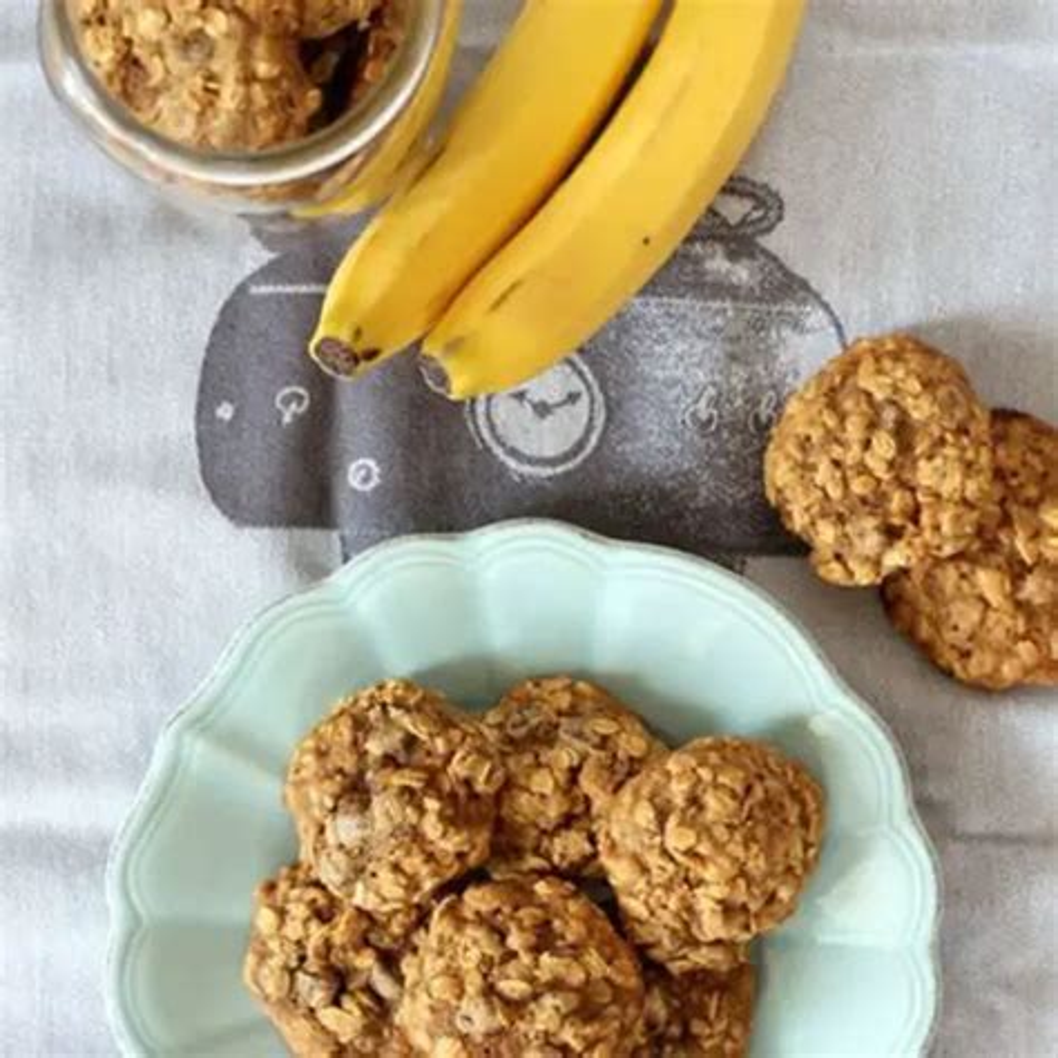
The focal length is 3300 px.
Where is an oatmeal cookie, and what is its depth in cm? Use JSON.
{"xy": [393, 800], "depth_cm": 81.7}
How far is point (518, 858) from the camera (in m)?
0.840
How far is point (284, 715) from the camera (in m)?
0.864
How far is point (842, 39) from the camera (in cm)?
88.9
